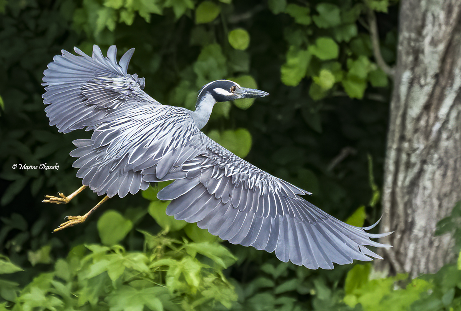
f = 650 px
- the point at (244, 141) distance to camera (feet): 5.2
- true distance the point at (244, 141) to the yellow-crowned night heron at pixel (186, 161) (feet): 0.9
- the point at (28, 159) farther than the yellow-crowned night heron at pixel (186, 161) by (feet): 1.3
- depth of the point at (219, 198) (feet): 4.3
